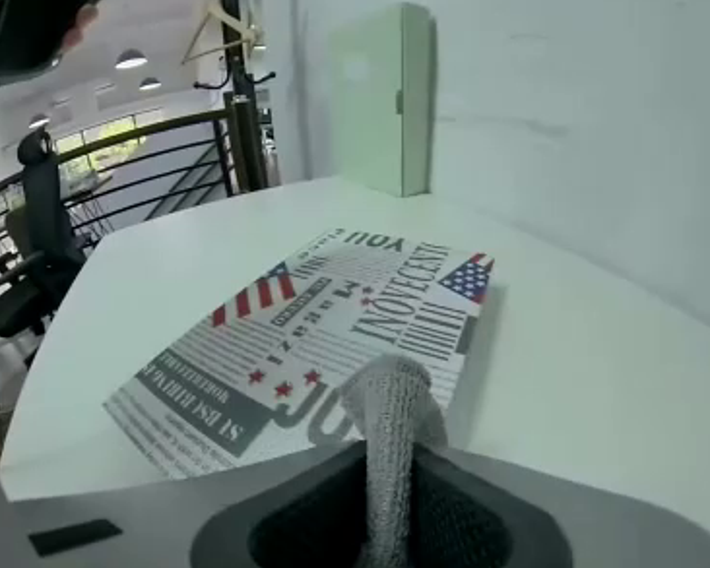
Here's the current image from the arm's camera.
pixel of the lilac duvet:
Not in the image
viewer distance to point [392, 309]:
19.4 centimeters
